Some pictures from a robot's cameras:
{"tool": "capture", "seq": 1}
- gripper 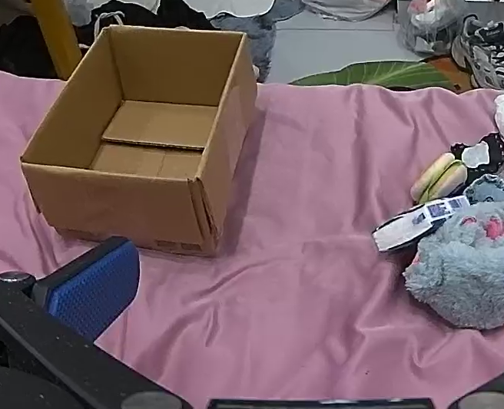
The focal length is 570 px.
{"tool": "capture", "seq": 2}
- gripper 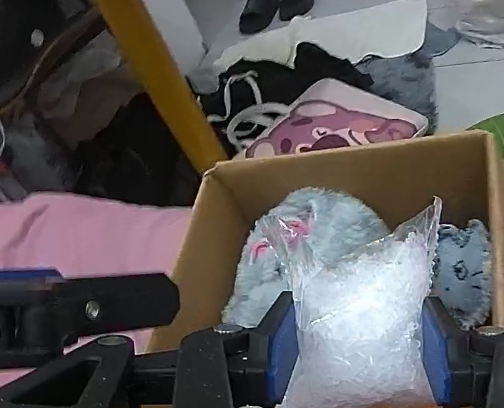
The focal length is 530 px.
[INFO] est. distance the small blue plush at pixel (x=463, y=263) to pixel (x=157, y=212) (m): 0.292
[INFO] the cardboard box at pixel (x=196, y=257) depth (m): 0.276
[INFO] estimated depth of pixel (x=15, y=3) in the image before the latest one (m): 1.603
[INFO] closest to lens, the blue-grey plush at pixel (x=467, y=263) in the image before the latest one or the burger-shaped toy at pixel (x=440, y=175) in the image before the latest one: blue-grey plush
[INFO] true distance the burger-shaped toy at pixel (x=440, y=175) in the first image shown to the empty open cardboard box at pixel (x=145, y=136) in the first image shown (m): 0.299
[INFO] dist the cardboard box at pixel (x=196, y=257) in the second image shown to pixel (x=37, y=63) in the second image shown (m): 1.032
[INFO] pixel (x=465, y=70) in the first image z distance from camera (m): 1.293
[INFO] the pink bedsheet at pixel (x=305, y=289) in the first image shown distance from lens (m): 0.449
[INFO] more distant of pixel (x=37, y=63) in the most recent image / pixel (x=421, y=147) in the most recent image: pixel (x=37, y=63) in the most recent image
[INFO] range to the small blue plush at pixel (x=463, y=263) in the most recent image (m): 0.240
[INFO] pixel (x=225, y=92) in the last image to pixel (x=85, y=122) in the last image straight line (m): 0.474
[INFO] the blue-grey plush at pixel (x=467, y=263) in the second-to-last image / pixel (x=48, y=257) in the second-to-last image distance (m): 0.362
